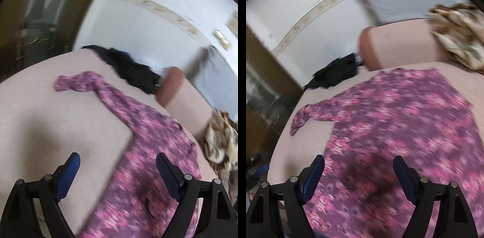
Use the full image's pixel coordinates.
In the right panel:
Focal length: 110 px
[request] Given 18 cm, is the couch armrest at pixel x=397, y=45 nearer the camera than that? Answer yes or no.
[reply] no
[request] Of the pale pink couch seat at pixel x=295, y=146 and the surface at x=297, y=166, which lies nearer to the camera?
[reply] surface at x=297, y=166
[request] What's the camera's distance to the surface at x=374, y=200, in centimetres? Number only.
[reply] 17.8
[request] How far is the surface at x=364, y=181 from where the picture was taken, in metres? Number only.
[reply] 0.214
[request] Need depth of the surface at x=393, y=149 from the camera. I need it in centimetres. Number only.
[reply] 24.0
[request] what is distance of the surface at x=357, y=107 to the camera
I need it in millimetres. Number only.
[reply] 392
